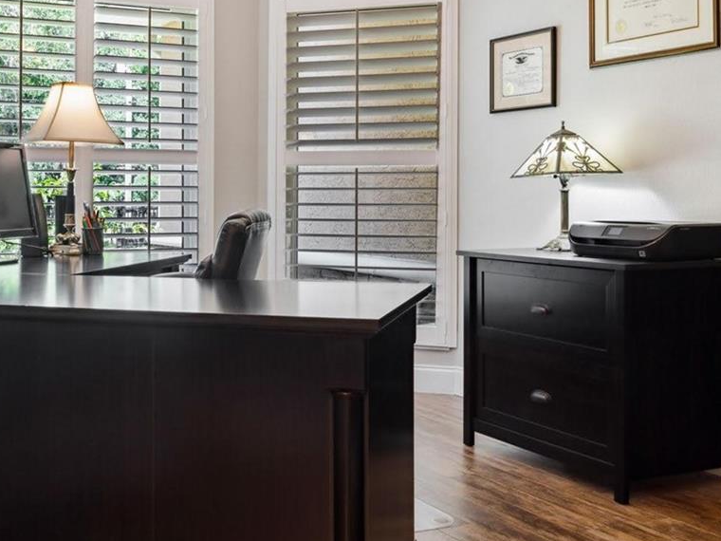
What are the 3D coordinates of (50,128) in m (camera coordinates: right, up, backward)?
(-1.21, 0.55, -3.54)

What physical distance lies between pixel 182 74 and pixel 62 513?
3099 mm

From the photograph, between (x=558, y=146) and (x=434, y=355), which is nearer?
(x=558, y=146)

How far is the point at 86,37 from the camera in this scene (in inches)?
174

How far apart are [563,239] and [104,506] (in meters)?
2.45

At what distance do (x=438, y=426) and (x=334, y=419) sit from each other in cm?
238

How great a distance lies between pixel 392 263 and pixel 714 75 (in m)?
1.82

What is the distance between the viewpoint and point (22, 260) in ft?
10.9

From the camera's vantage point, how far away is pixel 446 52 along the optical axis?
15.6ft

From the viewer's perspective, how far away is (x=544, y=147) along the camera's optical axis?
393cm

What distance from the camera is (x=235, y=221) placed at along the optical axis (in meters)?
2.71

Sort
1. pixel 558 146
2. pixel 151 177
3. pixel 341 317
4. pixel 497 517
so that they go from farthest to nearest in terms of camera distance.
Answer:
1. pixel 151 177
2. pixel 558 146
3. pixel 497 517
4. pixel 341 317

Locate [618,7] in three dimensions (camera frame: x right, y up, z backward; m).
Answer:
(1.03, 1.07, -3.93)

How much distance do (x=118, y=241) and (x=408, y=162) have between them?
59.9 inches

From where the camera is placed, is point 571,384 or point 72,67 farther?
point 72,67

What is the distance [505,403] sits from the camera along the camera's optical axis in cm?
376

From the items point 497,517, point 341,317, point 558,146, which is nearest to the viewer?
point 341,317

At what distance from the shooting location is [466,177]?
15.6 feet

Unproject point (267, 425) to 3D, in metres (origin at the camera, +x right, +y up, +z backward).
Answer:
(-0.19, -0.32, -1.95)

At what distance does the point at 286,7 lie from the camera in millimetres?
4872

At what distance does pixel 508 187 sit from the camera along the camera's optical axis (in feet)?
14.9

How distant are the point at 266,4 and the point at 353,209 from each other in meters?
1.19

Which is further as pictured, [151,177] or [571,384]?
[151,177]
